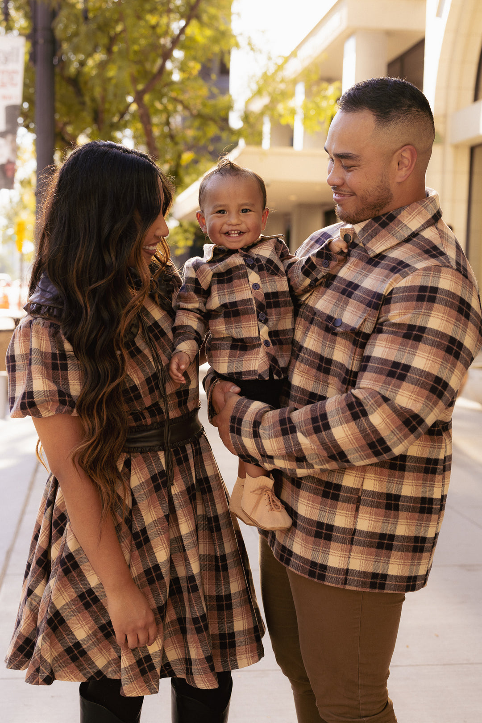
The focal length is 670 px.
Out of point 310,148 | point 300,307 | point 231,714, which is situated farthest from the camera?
point 310,148

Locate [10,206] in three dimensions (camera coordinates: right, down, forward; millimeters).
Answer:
(-9332, -6252, 26938)

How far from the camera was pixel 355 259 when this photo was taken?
1.88m

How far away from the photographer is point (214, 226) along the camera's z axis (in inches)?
93.7

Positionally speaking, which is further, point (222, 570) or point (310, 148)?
point (310, 148)

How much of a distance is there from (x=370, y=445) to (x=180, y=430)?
59cm

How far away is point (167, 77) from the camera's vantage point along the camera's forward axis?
1195 centimetres

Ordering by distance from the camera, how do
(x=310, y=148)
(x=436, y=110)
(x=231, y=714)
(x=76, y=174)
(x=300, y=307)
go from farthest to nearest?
1. (x=310, y=148)
2. (x=436, y=110)
3. (x=231, y=714)
4. (x=300, y=307)
5. (x=76, y=174)

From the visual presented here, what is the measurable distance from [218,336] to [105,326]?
56cm

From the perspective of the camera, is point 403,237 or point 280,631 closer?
point 403,237

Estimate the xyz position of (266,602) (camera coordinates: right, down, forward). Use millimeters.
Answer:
(85, 811, 2240)

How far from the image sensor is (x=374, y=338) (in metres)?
1.68

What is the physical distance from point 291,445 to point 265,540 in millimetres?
637

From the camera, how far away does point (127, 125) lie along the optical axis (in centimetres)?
1322

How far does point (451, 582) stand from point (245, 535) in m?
1.39

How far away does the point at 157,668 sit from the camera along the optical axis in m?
1.83

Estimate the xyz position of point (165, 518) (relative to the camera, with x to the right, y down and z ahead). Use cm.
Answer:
(-21, 44, 188)

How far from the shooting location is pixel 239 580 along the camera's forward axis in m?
2.05

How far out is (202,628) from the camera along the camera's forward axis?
1.88 meters

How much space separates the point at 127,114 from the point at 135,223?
512 inches

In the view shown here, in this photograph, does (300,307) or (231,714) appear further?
(231,714)

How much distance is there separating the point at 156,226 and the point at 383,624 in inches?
49.4

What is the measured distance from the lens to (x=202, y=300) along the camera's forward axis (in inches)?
85.4
